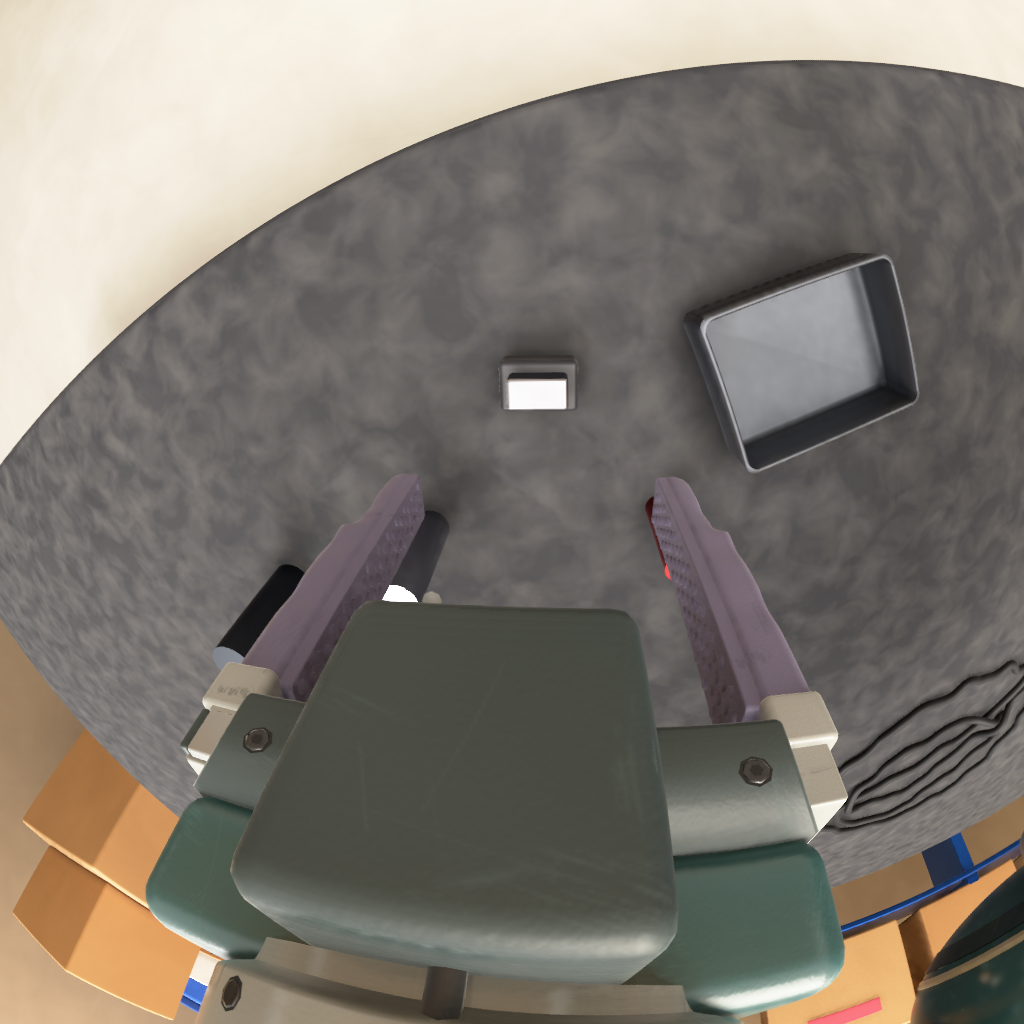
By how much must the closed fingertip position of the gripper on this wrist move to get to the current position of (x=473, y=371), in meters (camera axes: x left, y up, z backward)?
(0.041, 0.111, -0.222)

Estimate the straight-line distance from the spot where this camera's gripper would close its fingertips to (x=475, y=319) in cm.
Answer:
25.4

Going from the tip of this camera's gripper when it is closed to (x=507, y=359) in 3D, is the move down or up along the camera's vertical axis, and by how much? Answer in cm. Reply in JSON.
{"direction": "up", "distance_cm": 11.2}

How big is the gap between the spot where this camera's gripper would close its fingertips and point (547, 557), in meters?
0.304

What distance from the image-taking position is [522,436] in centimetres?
41.3

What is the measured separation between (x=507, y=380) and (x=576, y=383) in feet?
0.185

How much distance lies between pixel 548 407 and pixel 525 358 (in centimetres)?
5.2

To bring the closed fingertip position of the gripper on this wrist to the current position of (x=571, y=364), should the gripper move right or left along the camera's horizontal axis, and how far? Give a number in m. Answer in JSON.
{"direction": "right", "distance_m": 0.036}

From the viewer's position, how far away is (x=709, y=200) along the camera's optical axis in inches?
12.01

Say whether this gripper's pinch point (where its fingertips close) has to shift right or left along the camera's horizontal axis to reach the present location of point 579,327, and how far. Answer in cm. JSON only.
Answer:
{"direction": "right", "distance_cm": 4.5}

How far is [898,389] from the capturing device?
32.6 cm

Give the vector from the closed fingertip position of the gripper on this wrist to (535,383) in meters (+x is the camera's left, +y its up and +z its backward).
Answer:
(-0.008, 0.085, -0.165)

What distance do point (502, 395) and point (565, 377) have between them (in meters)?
0.055

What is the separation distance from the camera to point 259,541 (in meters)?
0.493

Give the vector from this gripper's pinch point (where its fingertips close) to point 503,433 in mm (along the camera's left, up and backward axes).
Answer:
(16, 62, -245)

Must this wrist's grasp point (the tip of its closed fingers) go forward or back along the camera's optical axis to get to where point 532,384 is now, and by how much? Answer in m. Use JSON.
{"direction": "forward", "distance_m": 0.166}

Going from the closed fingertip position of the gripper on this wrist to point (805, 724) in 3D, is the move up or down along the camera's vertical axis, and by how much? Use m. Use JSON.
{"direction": "down", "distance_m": 0.040}

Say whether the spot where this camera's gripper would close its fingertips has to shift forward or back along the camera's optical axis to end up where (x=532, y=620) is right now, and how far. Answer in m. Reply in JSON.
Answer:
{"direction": "back", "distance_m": 0.120}

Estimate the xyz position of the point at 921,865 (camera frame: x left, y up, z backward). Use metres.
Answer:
(-2.663, -2.299, -1.749)

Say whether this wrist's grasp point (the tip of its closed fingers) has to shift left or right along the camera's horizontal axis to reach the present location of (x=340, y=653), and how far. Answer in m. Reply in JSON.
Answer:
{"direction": "left", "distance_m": 0.025}
